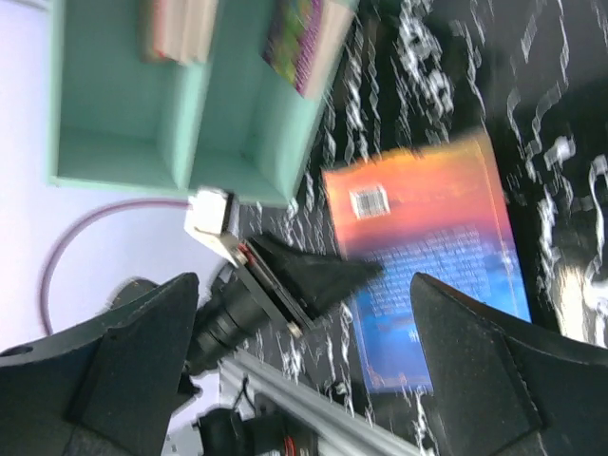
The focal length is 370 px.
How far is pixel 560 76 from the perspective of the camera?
287mm

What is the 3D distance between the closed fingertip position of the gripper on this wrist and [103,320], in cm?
7.5

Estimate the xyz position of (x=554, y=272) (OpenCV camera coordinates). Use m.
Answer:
(0.191, 0.031, 0.286)

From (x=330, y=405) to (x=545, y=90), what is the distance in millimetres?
450

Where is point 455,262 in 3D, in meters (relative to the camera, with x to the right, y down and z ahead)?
(0.124, 0.026, 0.312)

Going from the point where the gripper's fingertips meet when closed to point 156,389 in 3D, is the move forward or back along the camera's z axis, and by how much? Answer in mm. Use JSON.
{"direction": "back", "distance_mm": 42}

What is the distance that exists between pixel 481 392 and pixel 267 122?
2.154ft

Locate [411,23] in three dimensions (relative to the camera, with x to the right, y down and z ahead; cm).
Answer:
(11.8, -23.6, 41.7)

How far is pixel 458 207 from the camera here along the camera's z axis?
0.312 m

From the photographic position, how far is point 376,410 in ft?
1.450

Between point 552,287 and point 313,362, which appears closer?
point 552,287

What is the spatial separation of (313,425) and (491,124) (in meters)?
0.469

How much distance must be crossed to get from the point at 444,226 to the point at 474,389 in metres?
0.241

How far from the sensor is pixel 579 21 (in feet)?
0.910

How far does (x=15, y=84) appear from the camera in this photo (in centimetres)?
67.8

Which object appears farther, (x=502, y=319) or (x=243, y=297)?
(x=243, y=297)

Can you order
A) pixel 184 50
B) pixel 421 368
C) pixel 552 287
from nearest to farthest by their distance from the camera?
pixel 552 287, pixel 421 368, pixel 184 50

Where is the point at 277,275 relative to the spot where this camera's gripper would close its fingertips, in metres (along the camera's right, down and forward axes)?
(-0.024, 0.017, 0.168)

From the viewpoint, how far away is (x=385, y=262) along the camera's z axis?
333 millimetres

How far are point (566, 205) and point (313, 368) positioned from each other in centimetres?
40.1

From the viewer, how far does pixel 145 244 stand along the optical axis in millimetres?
793

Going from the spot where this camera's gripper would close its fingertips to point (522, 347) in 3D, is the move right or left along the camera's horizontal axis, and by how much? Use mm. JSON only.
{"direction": "right", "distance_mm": 45}

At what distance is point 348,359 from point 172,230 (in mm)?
515

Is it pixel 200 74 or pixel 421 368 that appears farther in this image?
pixel 200 74

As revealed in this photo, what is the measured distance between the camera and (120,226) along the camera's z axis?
30.22 inches

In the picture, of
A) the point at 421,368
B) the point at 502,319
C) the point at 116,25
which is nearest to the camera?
the point at 502,319

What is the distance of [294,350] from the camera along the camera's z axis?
23.71 inches
